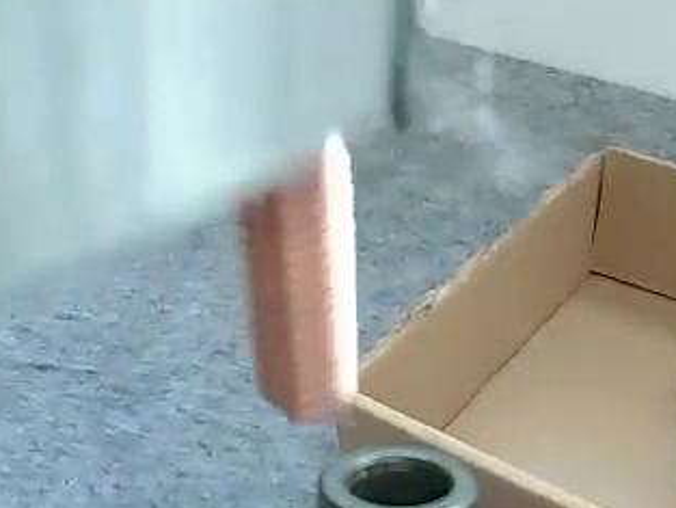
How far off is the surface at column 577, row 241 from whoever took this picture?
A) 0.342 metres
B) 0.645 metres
A) 0.342 metres
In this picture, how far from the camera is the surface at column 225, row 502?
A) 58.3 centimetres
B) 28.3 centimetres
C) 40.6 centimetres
B) 28.3 centimetres
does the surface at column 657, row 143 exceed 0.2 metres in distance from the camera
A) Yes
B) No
A) Yes
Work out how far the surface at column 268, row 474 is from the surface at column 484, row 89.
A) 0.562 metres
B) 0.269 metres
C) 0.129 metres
B) 0.269 metres
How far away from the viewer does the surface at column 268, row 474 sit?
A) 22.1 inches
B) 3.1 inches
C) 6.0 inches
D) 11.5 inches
D) 11.5 inches
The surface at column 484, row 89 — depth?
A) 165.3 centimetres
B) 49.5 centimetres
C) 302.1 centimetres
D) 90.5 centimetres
B) 49.5 centimetres
